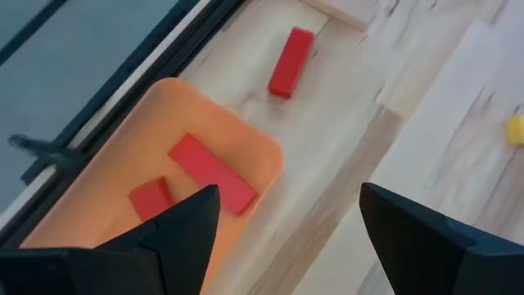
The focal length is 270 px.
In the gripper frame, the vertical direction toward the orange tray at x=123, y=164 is down.
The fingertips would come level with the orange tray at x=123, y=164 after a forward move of 121 millimetres.
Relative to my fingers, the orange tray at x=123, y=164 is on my left.
